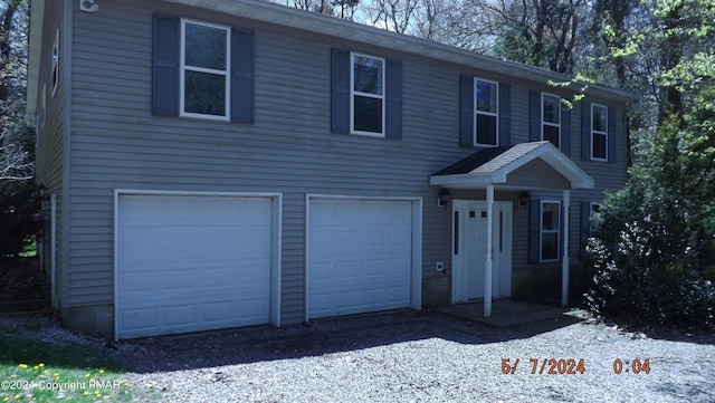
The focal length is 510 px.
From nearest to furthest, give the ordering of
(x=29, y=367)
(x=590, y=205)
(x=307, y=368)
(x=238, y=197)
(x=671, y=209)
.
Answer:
(x=29, y=367)
(x=307, y=368)
(x=238, y=197)
(x=671, y=209)
(x=590, y=205)

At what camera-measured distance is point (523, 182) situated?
9.26m

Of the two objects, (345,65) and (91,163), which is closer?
(91,163)

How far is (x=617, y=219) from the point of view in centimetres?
965

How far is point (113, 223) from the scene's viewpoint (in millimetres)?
6781

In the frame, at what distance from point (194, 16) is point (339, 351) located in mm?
5174

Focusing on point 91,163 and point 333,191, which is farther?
point 333,191

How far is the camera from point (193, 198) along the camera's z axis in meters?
7.55

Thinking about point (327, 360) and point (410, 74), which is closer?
point (327, 360)

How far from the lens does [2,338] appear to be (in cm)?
573

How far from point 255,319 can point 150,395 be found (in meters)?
3.35

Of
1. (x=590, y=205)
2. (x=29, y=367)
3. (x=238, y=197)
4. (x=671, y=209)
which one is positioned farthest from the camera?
(x=590, y=205)

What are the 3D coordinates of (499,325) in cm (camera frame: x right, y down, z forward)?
(238, 207, 849)

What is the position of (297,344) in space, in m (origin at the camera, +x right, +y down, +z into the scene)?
(-0.84, 2.02, 7.19)

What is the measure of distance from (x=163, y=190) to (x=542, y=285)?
878 cm

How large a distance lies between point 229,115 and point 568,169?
632cm

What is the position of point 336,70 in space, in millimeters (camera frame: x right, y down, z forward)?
(-354, -2239, 8719)

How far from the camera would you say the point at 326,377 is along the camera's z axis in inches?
225

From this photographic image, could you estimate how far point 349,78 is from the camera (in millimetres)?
8859

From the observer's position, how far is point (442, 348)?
7152 millimetres

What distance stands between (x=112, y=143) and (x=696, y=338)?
9100 mm

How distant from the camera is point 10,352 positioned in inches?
210

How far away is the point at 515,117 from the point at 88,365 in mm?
9460
